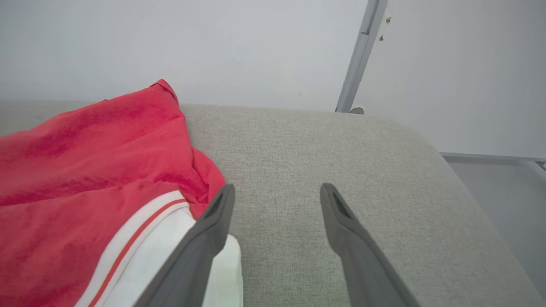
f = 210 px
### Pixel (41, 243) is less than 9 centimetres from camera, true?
no

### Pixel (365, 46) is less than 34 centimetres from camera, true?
no

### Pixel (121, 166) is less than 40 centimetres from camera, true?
yes

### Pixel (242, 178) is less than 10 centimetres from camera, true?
no

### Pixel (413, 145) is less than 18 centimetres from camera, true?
no

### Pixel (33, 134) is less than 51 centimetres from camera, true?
yes

